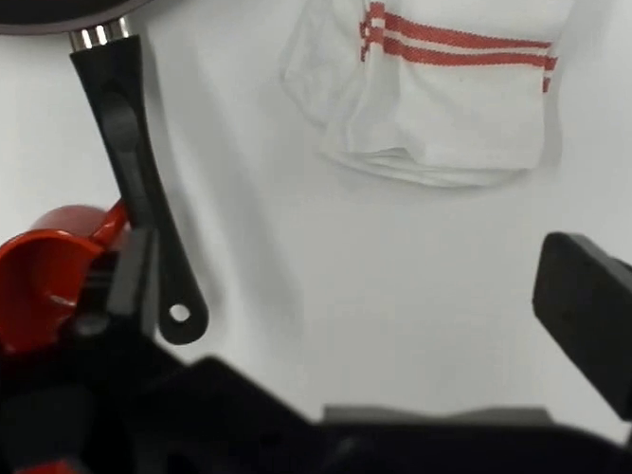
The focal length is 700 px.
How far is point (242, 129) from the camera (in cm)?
47.1
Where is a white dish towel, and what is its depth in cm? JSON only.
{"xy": [417, 67], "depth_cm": 43.4}
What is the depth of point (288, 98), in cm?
46.4
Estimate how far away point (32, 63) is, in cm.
46.3
